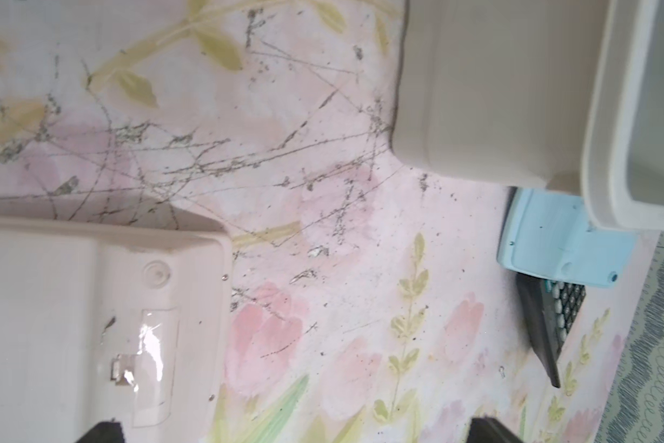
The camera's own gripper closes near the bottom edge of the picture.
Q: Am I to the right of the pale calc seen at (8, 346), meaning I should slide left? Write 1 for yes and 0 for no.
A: 1
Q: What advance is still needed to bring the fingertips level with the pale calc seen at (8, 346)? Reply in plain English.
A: 0.057 m in the pointing direction.
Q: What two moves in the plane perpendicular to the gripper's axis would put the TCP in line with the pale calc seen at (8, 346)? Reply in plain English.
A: The gripper should go 0.123 m left and 0.022 m down.
